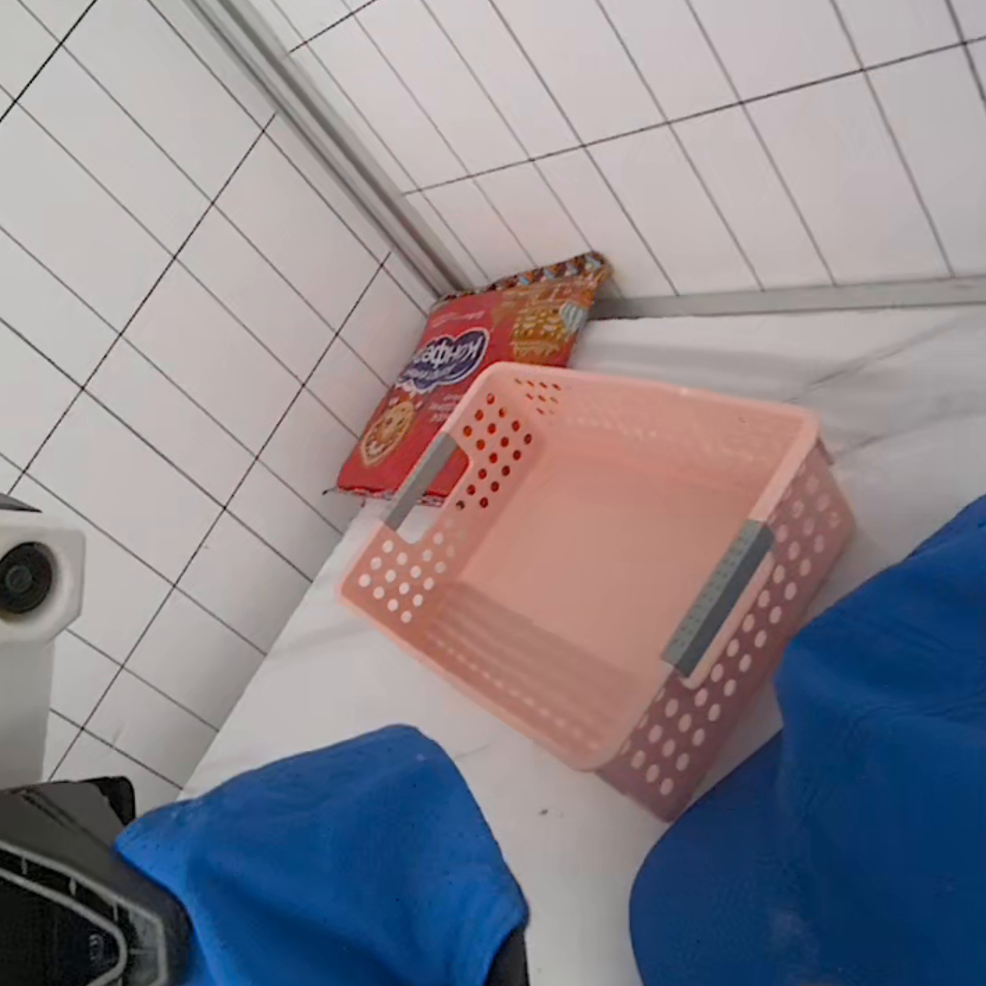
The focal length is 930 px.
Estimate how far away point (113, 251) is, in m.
0.797
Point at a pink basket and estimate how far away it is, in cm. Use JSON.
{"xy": [709, 726], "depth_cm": 49.2}
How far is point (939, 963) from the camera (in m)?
0.337
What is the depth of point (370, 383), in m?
0.948
